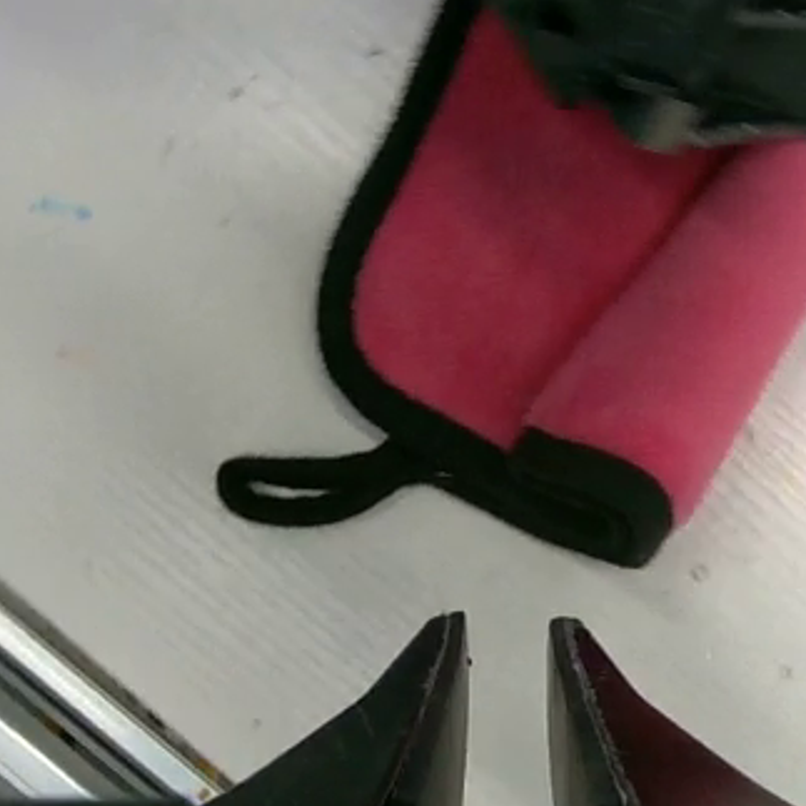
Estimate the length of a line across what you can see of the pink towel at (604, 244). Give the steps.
Actual size ≈ 10.7 cm
Endpoints: (385, 139), (792, 335)
Size in pixels = √((792 - 385)² + (335 - 139)²) = 452 px
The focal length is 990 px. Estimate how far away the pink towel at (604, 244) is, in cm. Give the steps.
Distance = focal length · actual size / size in pixels = 990 · 10.7 / 452 = 23.4 cm
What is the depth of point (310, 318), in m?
0.246
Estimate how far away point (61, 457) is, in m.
0.250
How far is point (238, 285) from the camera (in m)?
0.247
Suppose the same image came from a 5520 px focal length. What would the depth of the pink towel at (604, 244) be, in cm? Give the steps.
Distance = focal length · actual size / size in pixels = 5520 · 10.7 / 452 = 130.7 cm
